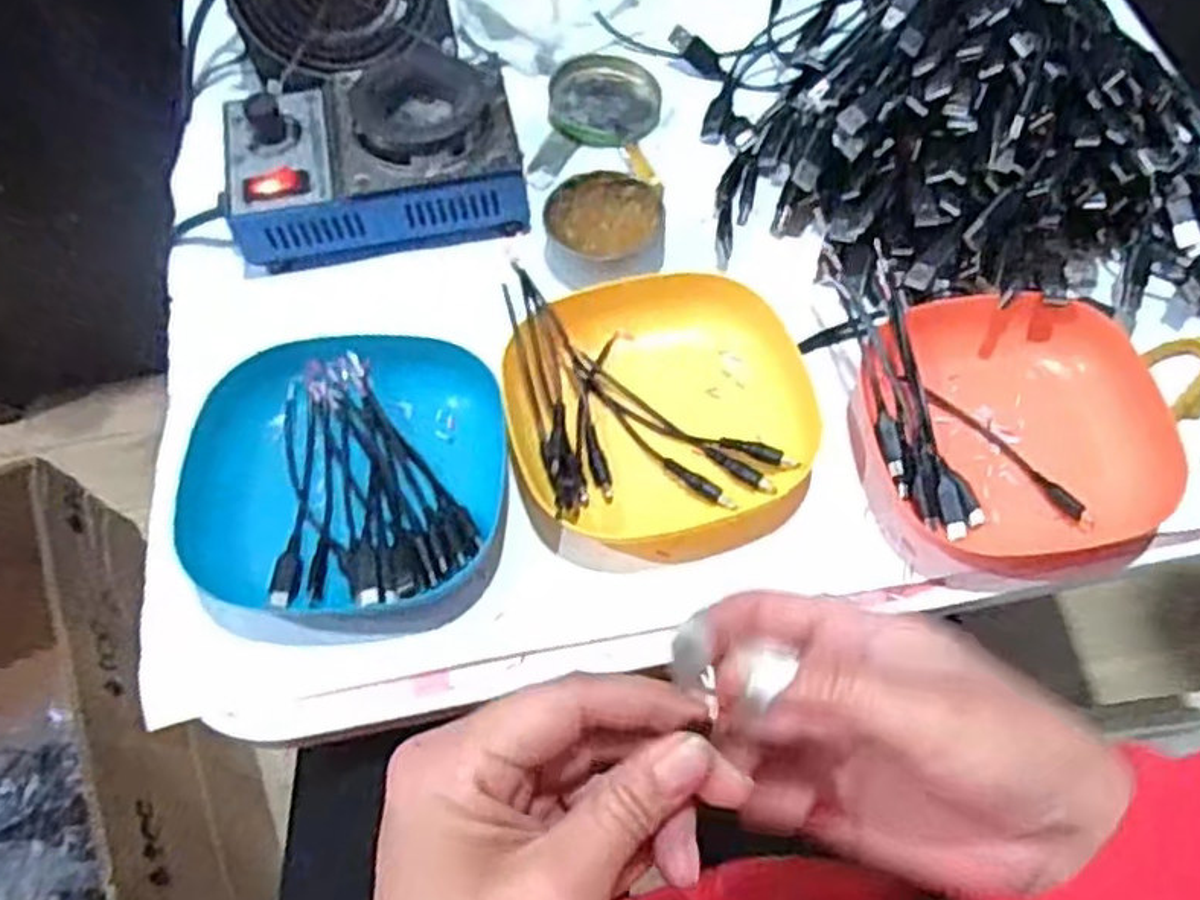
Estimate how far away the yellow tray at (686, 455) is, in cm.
45.8
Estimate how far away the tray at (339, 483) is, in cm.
43.9
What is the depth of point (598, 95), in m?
0.57
